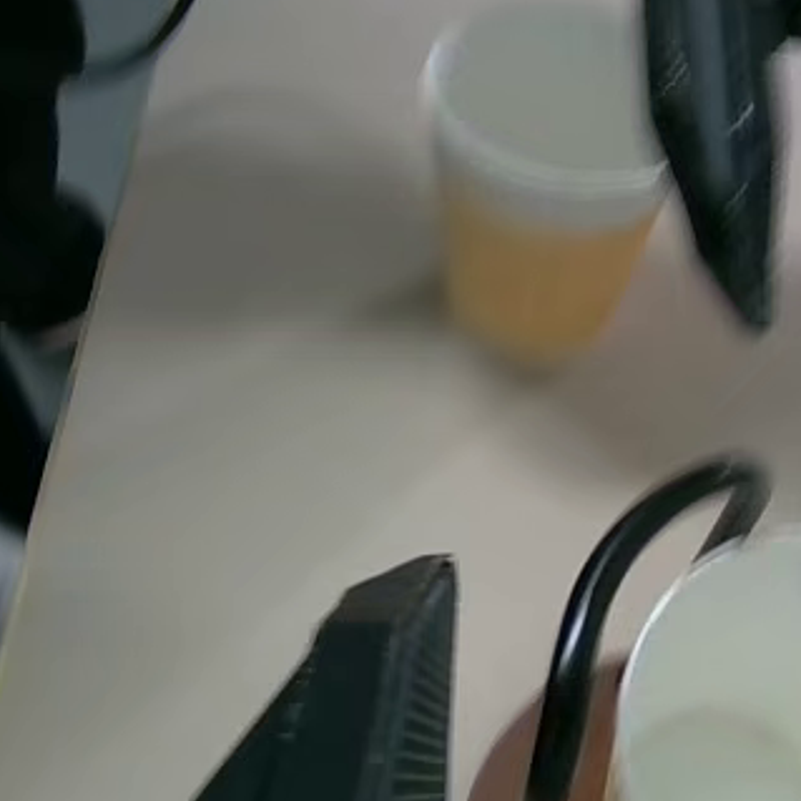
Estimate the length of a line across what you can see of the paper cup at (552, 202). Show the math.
Actual size ≈ 9.7 cm
Edges: (530, 4), (570, 353)
Apparent size = √((570 − 530)² + (353 − 4)²) = 351 px
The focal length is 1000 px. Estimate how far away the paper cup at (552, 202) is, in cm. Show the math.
Depth = focal length × actual size / apparent size = 1000 × 9.7 / 351 = 27.6 cm
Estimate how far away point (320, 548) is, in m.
0.269
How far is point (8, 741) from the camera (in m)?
0.233
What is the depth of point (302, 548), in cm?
26.8
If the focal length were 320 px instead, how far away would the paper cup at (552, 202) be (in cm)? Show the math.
Depth = focal length × actual size / apparent size = 320 × 9.7 / 351 = 8.8 cm
